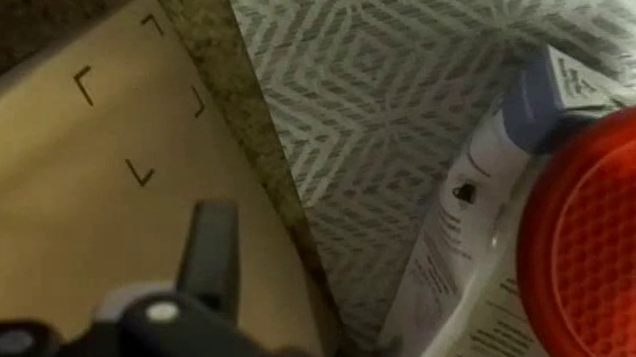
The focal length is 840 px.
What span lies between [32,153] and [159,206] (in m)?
0.069

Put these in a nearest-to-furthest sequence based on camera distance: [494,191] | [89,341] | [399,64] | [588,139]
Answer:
[89,341], [588,139], [494,191], [399,64]

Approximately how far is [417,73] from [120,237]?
160 millimetres

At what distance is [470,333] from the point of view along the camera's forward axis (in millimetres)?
388

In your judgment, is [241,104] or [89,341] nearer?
[89,341]

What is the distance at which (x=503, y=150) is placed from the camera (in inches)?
13.55

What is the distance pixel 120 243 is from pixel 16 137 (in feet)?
0.188

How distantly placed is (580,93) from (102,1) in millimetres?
225

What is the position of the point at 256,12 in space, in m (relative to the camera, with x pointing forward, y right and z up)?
(0.389, -0.029, 0.078)

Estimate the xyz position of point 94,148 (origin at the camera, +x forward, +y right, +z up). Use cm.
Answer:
(31.2, -8.3, 1.1)

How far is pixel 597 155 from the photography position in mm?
303

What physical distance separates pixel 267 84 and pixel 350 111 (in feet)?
0.138

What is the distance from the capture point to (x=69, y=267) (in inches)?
11.07

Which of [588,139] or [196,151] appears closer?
[588,139]

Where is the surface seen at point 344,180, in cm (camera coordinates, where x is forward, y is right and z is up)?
(42.5, 1.3, -0.1)

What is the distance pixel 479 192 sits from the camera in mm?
363

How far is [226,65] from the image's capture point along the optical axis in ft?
1.334

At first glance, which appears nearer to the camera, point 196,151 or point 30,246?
point 30,246

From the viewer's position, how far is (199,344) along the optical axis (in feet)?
0.354

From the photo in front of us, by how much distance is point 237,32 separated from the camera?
1.302 ft

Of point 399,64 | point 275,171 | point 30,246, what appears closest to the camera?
point 30,246

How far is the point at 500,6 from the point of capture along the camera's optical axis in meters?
0.368

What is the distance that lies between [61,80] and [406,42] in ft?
0.519
